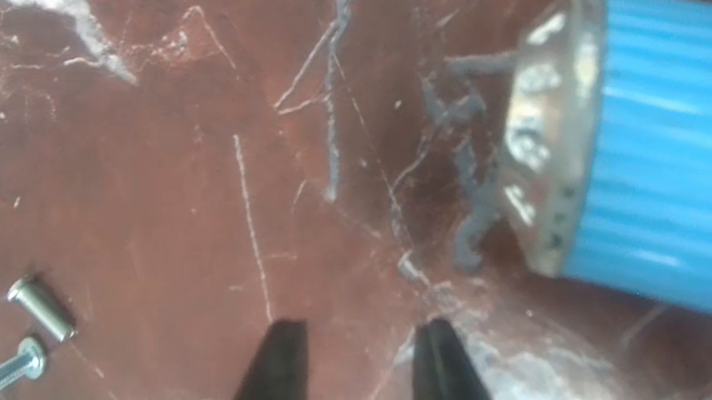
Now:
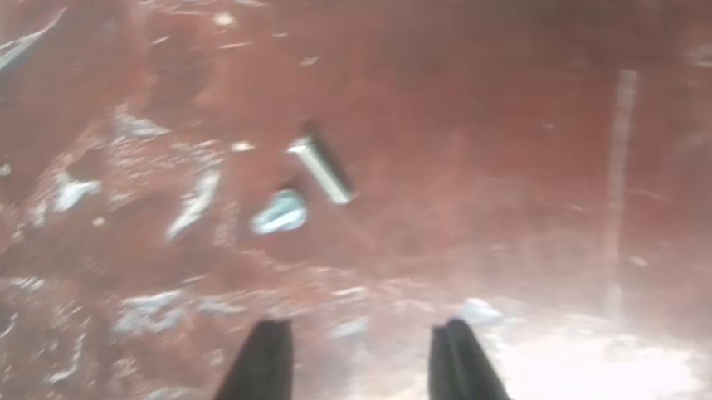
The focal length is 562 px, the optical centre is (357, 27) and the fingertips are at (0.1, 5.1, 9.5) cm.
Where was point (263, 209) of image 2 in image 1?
[17, 363]
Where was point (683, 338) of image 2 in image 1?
out of view
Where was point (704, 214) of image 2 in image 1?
[327, 263]
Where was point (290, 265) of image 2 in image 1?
out of view
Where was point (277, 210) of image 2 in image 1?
[27, 361]
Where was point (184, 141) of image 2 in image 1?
out of view
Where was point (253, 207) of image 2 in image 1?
[11, 363]
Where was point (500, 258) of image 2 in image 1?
[194, 359]
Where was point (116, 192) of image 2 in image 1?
out of view
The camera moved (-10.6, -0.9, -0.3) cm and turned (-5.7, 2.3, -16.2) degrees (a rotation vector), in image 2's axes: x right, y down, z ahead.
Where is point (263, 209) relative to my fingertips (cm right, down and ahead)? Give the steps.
Same point in image 1: (17, 363)
Lens distortion: small
Corrected for the turn = (17, 363) rotated by (5.7, -2.3, 16.2) degrees = (-71, 193)
Disparity in x = -71 - 263 = -334 px
Pixels from centre = -71 - 357 = -428 px
Depth = (focal length * move right - pixels from centre * move ahead) / disparity = (562 * (-10.6) - (-428) * (-0.3)) / (-334) = (-5957.2 - 128.4) / (-334) = -6085.6 / (-334) = 18.2 cm
Right of the camera ≈ -3.0 cm
Down from the camera ≈ 5.5 cm
Offset = (right, down, depth) - fingertips = (-3.0, 5.5, 18.2) - (0.1, 5.1, 9.5) = (-3.1, 0.4, 8.7) cm
Between the fingers? no
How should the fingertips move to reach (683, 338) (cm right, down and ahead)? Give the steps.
Same point in image 1: out of view, so can't triangulate
Estimated depth ≈ 13.6 cm
Right of the camera ≈ 7.9 cm
Down from the camera ≈ 7.0 cm
Offset = (right, down, depth) - fingertips = (7.9, 7.0, 13.6) - (0.1, 5.1, 9.5) = (7.8, 1.9, 4.1) cm
Between the fingers? no
